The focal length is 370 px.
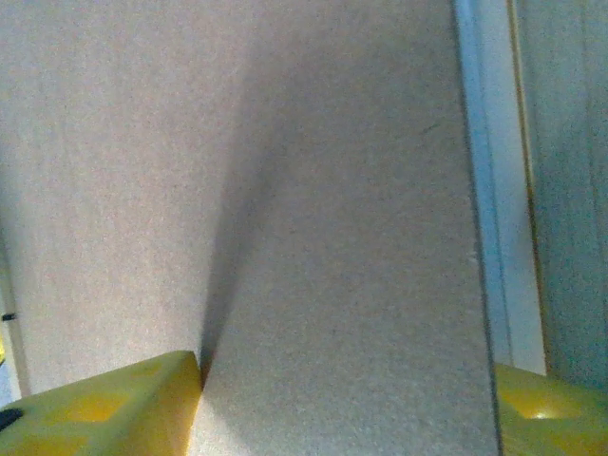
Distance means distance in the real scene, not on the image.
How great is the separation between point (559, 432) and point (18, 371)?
13.05 inches

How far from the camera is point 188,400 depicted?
8.8 cm

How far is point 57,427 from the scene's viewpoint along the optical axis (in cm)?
5.9

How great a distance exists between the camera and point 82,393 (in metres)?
0.070

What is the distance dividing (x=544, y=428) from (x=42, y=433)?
0.077m

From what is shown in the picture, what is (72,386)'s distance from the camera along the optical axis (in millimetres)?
72

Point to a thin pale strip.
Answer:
(499, 190)

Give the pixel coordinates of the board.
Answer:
(332, 238)

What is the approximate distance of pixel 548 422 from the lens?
56 mm

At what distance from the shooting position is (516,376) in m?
0.065

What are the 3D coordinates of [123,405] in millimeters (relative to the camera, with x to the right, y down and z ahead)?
(-33, 31, 66)

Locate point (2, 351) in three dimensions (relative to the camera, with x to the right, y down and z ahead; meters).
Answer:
(-0.218, 0.087, 0.265)

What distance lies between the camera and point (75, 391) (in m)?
0.070

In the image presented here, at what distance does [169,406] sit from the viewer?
7.6 cm
